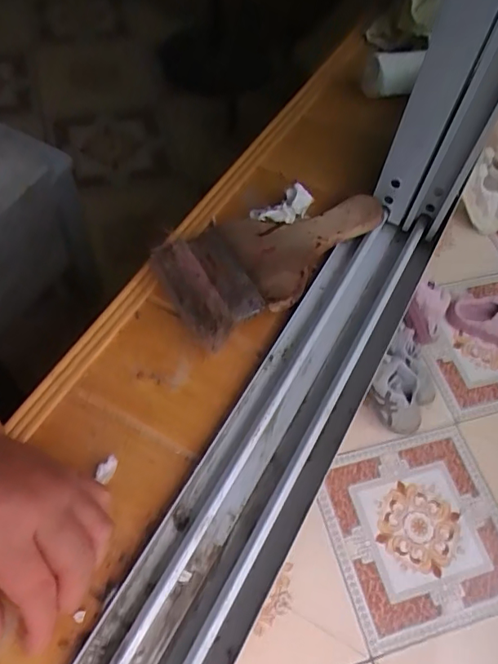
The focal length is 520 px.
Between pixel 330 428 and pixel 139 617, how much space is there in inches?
6.55

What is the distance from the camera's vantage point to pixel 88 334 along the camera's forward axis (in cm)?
38.4

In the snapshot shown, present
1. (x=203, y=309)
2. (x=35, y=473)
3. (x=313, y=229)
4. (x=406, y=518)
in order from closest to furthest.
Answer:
(x=35, y=473) < (x=203, y=309) < (x=313, y=229) < (x=406, y=518)

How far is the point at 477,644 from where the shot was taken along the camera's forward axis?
3.548ft

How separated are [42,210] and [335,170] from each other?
2.651ft

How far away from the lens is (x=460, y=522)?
3.985ft

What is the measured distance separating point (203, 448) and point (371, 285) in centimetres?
19.3

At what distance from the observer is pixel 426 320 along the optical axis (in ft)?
4.540

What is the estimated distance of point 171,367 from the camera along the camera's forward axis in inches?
14.73

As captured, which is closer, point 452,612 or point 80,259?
point 452,612

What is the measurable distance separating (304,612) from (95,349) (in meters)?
0.948

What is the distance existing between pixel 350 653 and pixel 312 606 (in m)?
0.111

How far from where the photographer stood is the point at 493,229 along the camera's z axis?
1.619m

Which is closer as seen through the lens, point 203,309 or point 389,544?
point 203,309

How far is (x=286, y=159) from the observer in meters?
0.648

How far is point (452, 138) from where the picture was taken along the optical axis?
15.11 inches

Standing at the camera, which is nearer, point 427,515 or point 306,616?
point 306,616

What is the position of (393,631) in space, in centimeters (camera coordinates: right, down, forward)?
(30.0, 62.1, 107.8)

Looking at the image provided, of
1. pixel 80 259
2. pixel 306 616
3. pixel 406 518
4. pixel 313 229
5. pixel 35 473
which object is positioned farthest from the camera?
pixel 80 259

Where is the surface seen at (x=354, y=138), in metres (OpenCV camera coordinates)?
(0.114, -0.208, 0.560)

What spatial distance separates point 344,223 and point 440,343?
1.111 m

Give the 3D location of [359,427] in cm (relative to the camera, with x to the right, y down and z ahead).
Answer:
(27.1, 23.3, 127.5)

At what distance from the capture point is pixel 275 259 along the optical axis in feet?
1.338
